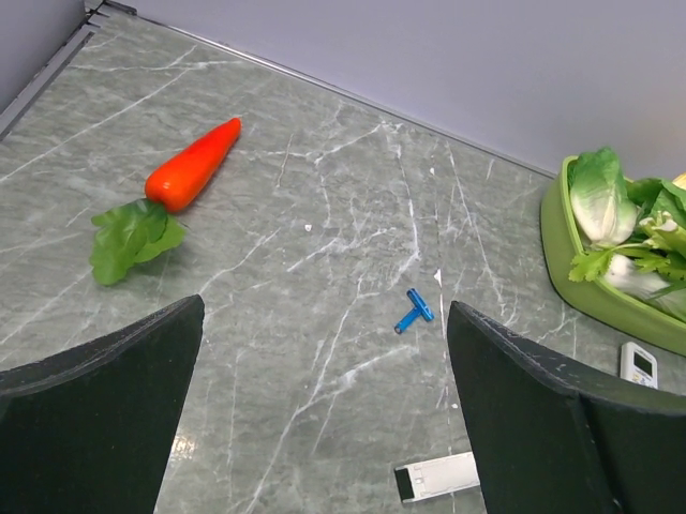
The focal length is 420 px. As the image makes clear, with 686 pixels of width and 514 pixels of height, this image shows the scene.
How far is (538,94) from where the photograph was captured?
0.667 metres

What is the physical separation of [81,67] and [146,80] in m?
0.072

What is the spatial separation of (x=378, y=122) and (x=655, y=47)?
40.1 centimetres

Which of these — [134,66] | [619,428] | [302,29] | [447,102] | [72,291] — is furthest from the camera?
[447,102]

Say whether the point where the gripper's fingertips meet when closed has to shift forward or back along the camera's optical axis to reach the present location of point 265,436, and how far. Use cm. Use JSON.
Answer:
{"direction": "forward", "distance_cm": 21.3}

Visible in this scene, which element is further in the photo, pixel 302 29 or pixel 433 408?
pixel 302 29

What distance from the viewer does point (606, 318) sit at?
58.1cm

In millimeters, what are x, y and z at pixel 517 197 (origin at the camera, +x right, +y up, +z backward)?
(292, 103, -694)

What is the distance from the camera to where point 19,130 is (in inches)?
17.05

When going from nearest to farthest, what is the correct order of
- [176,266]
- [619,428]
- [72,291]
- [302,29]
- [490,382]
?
[619,428]
[490,382]
[72,291]
[176,266]
[302,29]

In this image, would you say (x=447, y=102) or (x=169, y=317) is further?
(x=447, y=102)

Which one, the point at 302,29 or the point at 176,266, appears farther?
the point at 302,29

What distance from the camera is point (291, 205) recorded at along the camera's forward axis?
510mm

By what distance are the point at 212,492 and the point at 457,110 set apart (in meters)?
0.647

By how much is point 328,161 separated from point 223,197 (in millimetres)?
164

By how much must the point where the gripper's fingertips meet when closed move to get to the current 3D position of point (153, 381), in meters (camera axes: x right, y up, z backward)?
(-0.044, -0.015, 0.039)

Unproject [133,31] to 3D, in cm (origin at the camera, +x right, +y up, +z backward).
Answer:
(-28.8, 31.5, -57.3)

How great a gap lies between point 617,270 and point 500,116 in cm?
32.6

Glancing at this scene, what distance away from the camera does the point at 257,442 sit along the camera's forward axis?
35.8 cm

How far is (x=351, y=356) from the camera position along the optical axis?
0.433 m

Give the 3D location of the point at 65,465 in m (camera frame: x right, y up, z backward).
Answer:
(-0.050, -0.038, -0.076)

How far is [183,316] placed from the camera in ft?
0.428

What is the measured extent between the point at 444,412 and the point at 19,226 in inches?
17.69

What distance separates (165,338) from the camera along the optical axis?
117 millimetres

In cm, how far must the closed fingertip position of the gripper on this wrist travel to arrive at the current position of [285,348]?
27.6

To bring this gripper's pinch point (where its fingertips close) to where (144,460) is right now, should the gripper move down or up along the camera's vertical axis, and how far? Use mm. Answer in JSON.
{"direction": "down", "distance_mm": 34}

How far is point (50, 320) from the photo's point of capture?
1.147ft
